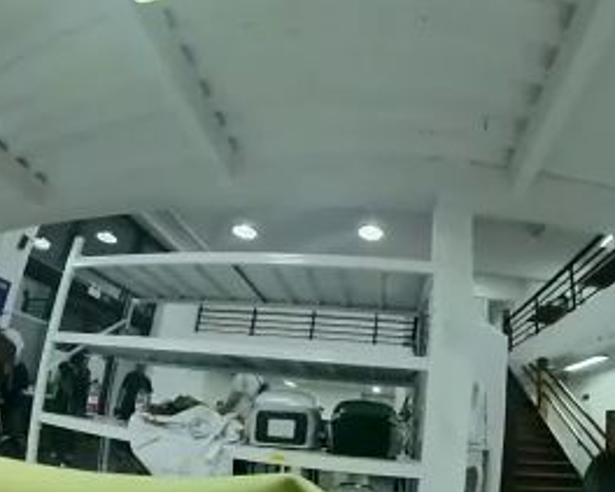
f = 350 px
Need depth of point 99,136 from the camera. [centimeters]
245.2 centimeters
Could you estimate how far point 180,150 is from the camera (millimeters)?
2524 millimeters
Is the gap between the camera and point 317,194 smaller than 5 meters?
Yes
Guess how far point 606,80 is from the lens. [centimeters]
139.2 centimeters
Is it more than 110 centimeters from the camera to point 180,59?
Yes
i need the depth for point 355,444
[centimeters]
123.4 centimeters
